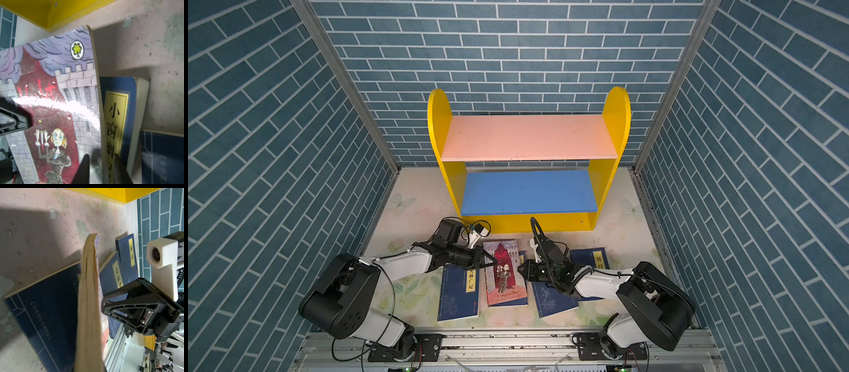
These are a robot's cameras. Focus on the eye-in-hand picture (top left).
| end effector centering move for the navy book at pixel (117, 114) (meters) | 0.02 to the right and 0.03 up |
